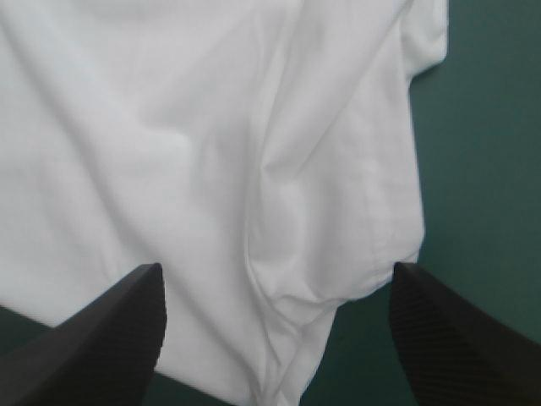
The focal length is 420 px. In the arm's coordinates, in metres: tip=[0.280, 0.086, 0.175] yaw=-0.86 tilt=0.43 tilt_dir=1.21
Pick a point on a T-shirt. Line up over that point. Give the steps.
T-shirt: at (169, 127)
Going straight down, the gripper lands at: (309, 249)
Gap right in the image ≈ -0.078 m
Gap up in the image ≈ 0.062 m
Image right, in the arm's axes = (cos(yaw), sin(yaw)) = (cos(-0.86), sin(-0.86)) = (0.652, -0.758)
Image up, in the arm's axes = (-sin(yaw), cos(yaw)) = (0.758, 0.652)
Move = gap right × image right + gap up × image up = -0.078 × (0.652, -0.758) + 0.062 × (0.758, 0.652) = (-0.004, 0.100) m
Goal = tip + move = (0.280, 0.086) + (-0.004, 0.100) = (0.276, 0.186) m
Length of the move = √((-0.004)² + 0.100²) = 0.100 m
Lined up already (within 0.02 m)? 0.100 ≥ 0.02, so no
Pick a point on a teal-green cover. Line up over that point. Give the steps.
Teal-green cover: at (490, 170)
Going straight down, the gripper lands at: (309, 249)
Gap right in the image ≈ 0.084 m
Gap up in the image ≈ 0.041 m
Image right, in the arm's axes = (cos(yaw), sin(yaw)) = (cos(-0.86), sin(-0.86)) = (0.652, -0.758)
Image up, in the arm's axes = (-sin(yaw), cos(yaw)) = (0.758, 0.652)
Move = gap right × image right + gap up × image up = 0.084 × (0.652, -0.758) + 0.041 × (0.758, 0.652) = (0.086, -0.037) m
Goal = tip + move = (0.280, 0.086) + (0.086, -0.037) = (0.366, 0.049) m
Length of the move = √(0.086² + (-0.037)²) = 0.094 m
Lined up already (within 0.02 m)? 0.094 ≥ 0.02, so no
